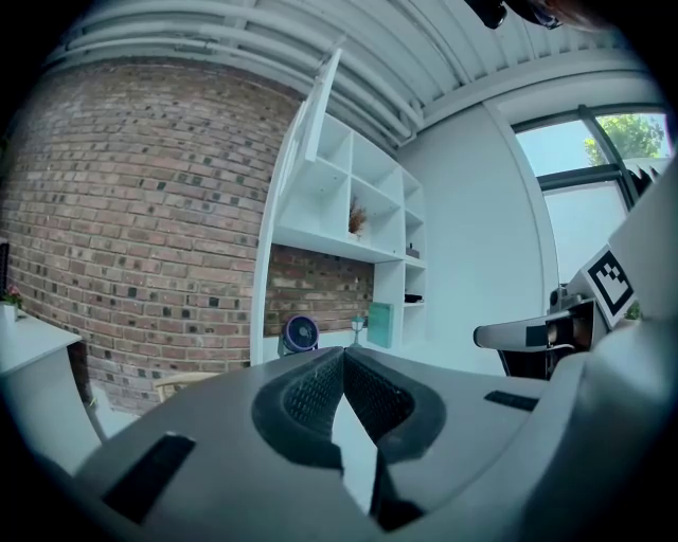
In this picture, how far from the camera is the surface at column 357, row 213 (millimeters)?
About 810 millimeters
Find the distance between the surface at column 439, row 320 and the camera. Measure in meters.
About 0.942 meters
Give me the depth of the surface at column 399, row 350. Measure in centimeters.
About 78.0 centimeters
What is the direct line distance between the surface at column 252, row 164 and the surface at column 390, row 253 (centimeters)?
About 84.9 centimeters
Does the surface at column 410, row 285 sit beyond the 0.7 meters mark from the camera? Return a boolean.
True
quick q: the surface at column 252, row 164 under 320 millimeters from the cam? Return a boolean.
False
